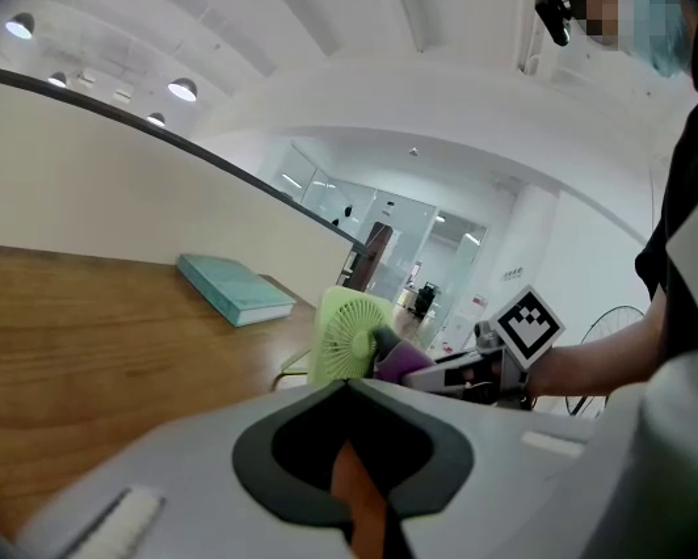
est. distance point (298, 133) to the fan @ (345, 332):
3.0 m
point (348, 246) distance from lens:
1.1 m
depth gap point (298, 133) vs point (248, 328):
2.0 m
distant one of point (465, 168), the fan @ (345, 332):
point (465, 168)
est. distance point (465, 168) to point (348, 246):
3.3 m
